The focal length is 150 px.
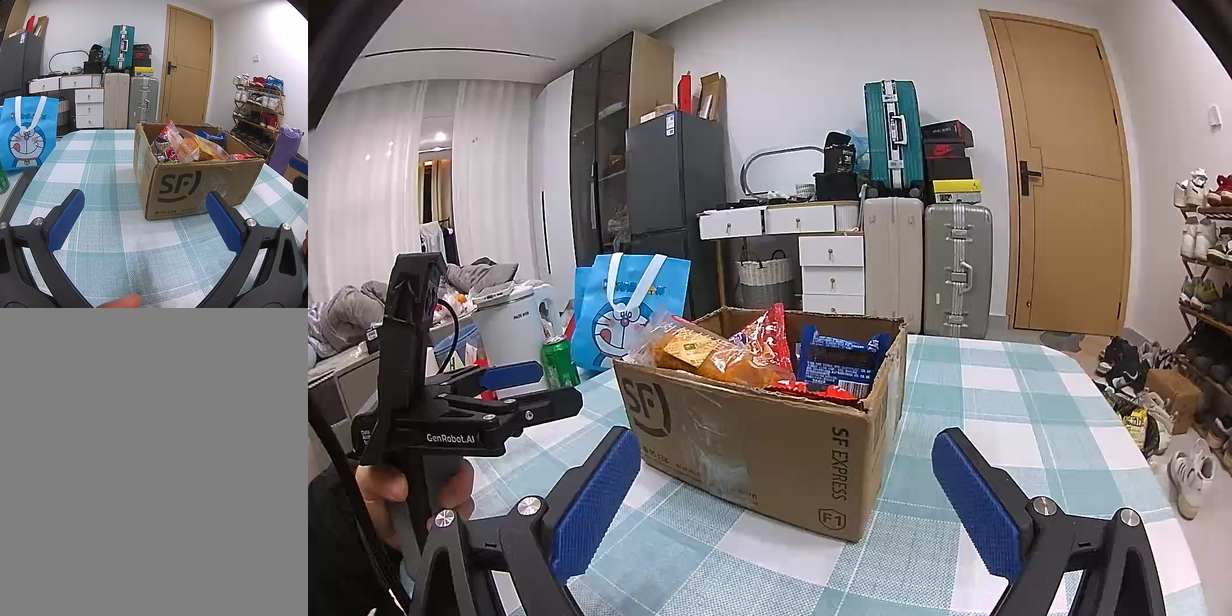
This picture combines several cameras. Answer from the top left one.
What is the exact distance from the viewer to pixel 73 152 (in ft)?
1.186

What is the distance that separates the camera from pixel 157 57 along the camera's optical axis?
1894 millimetres

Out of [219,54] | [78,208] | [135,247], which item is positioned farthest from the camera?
[219,54]

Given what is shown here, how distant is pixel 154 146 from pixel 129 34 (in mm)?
1803

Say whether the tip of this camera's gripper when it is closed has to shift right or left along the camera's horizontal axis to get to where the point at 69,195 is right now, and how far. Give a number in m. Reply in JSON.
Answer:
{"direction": "left", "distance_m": 0.052}

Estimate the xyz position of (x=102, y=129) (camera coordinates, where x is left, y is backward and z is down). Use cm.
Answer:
(63.9, -173.1, -31.5)

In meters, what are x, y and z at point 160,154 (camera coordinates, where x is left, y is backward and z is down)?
(-0.009, -0.200, 0.001)

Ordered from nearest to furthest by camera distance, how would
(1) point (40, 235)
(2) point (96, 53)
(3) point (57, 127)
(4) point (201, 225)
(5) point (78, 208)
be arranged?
(1) point (40, 235)
(5) point (78, 208)
(4) point (201, 225)
(2) point (96, 53)
(3) point (57, 127)

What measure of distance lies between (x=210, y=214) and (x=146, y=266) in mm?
106

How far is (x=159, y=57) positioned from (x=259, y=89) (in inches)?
59.93

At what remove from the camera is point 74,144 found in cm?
40.6

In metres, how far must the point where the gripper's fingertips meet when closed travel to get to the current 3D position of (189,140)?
0.076

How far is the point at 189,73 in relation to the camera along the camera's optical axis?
214.5 centimetres

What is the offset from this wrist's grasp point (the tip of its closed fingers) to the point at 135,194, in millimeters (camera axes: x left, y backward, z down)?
(25, -121, 44)

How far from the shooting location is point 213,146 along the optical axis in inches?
7.60

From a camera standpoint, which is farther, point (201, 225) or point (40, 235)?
point (201, 225)

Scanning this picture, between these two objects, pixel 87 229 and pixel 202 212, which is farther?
pixel 202 212

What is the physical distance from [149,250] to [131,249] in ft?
0.076

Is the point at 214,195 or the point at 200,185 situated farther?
the point at 200,185

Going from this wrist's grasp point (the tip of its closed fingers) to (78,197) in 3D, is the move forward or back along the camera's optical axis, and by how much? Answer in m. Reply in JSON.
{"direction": "back", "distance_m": 0.038}

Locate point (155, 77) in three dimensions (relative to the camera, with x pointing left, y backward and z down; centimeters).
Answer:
(-4.1, -204.3, -119.5)

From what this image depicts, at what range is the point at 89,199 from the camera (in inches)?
8.83

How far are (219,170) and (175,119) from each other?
2409 mm

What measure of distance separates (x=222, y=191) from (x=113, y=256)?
7.07 inches

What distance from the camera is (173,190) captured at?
176 mm

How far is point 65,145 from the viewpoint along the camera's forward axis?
1.284 ft

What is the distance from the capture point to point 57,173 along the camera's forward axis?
267mm
